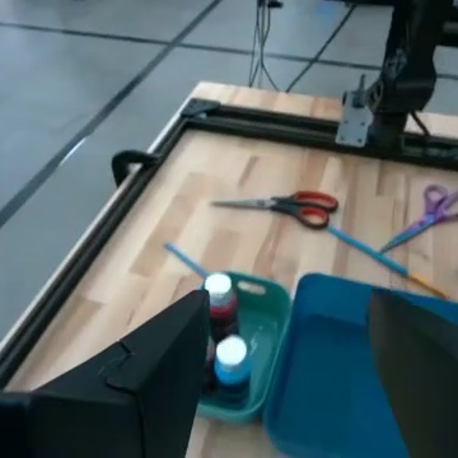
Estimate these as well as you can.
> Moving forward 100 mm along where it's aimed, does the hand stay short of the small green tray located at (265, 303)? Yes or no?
yes
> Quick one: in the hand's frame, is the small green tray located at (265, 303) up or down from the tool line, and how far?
190 mm down
